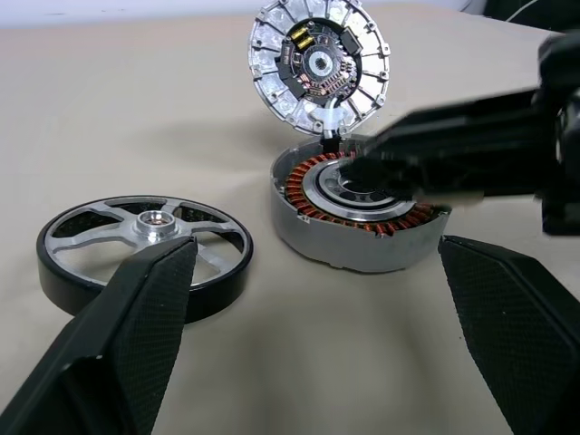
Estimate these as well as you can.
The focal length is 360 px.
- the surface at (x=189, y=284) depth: 3.8 inches
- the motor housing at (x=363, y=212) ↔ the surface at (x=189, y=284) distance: 3.8 inches
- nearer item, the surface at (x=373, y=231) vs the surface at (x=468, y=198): the surface at (x=468, y=198)
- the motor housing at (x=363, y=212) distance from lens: 6.6 inches
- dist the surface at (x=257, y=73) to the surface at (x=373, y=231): 4.5 inches
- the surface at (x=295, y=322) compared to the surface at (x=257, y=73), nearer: the surface at (x=295, y=322)
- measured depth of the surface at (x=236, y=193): 9.0 inches
